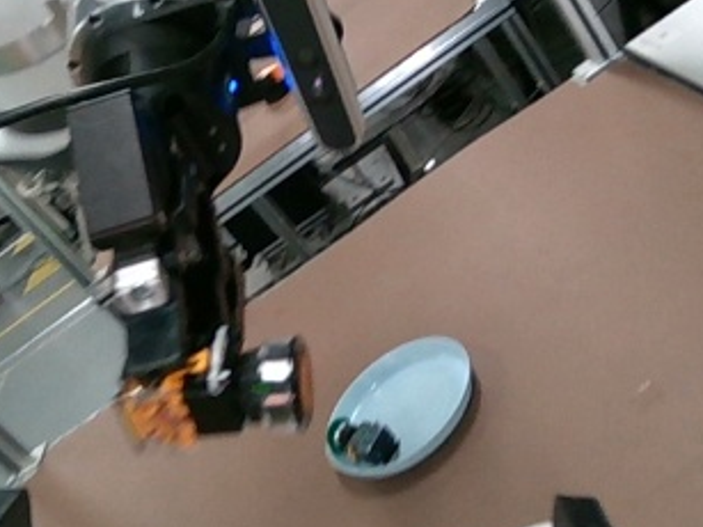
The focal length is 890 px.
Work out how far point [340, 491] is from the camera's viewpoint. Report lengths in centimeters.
The camera is 95.8 cm from point [340, 491].

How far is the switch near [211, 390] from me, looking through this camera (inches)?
Depth: 17.4 in.

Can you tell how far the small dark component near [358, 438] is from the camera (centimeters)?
Around 96.0 cm.

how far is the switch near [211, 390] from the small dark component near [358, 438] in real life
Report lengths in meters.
roughly 0.539 m

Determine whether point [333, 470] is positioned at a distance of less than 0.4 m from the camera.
no

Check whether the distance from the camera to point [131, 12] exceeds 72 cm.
no

